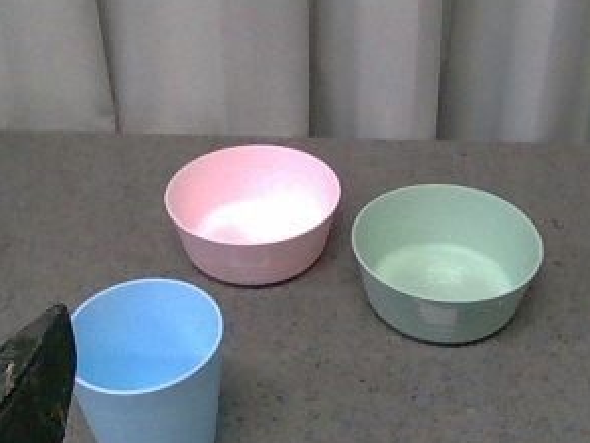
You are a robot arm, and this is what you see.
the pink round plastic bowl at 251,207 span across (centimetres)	11.2
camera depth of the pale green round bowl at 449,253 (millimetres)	552
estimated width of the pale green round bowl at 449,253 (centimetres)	11.4
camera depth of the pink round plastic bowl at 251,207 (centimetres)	60.3
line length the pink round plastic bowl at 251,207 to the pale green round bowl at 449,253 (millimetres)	152
